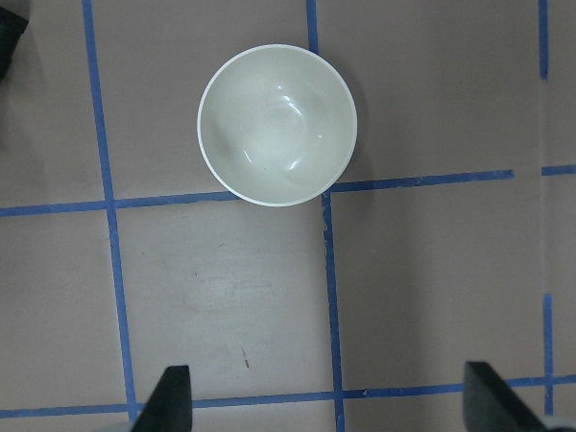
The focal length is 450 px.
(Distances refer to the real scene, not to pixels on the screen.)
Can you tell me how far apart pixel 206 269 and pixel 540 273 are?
14.64 inches

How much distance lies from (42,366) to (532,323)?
562 millimetres

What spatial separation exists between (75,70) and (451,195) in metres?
0.432

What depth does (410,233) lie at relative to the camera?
493 millimetres

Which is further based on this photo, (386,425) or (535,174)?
(386,425)

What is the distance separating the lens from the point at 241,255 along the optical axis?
1.642ft

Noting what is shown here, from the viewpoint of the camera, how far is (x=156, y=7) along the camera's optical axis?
1.558 feet

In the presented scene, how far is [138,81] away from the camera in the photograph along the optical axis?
483 mm

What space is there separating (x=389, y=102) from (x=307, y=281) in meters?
0.217

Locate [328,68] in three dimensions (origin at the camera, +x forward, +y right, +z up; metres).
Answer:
(0.421, 0.039, 0.140)

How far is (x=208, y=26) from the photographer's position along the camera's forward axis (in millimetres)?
477

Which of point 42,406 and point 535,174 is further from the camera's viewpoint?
point 42,406

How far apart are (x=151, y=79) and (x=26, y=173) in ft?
0.574

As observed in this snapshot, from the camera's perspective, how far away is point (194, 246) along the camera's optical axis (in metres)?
0.500

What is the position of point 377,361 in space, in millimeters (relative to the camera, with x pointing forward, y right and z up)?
(508, 102, -166)

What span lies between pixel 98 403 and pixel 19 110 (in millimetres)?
344

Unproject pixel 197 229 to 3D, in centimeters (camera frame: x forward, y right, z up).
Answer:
(49.9, -10.2, -1.6)

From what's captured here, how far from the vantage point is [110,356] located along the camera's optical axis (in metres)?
0.515

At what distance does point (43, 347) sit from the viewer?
20.28 inches

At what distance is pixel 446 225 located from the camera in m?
0.491
